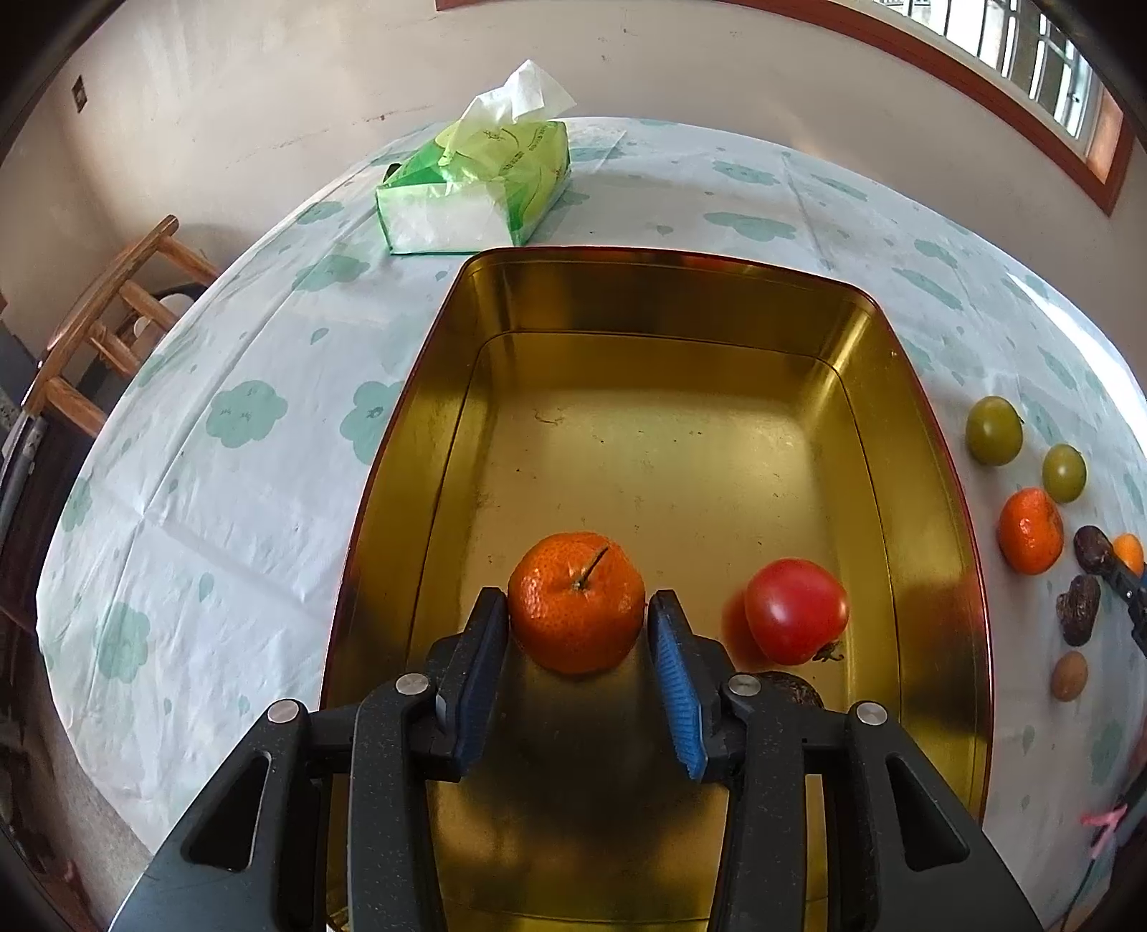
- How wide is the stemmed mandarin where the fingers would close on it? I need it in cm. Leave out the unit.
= 3.6
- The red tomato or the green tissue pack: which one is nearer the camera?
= red tomato
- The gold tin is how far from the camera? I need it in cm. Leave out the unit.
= 17.8
